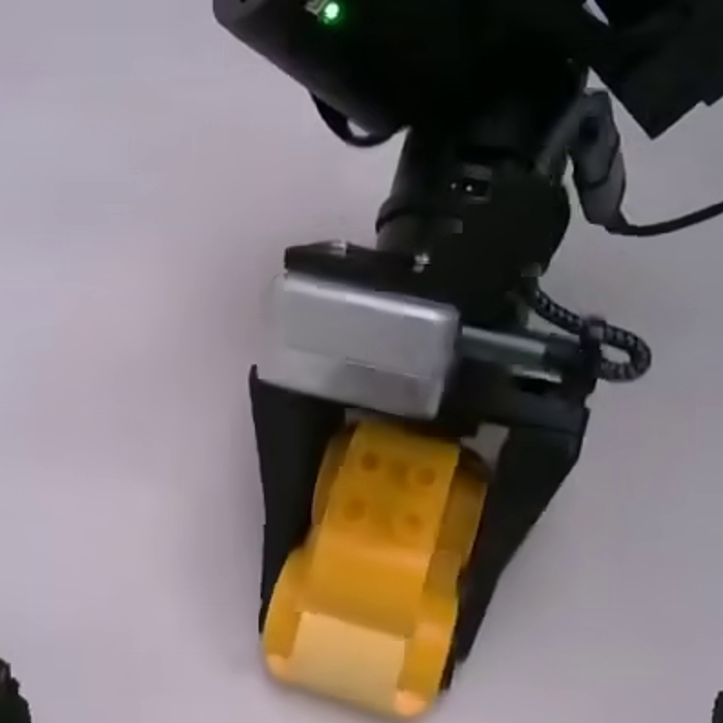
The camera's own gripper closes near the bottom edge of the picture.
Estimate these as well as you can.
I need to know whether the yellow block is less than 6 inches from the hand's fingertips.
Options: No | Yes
Yes
